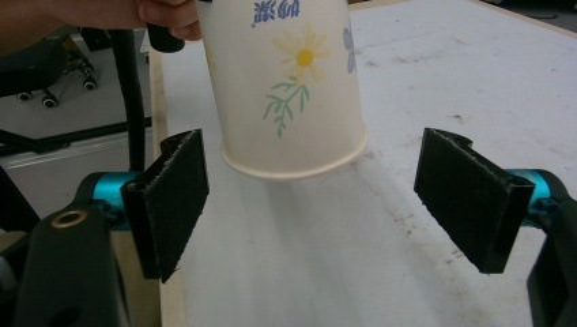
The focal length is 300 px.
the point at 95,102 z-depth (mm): 1748
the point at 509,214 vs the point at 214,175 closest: point at 509,214
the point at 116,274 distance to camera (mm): 53
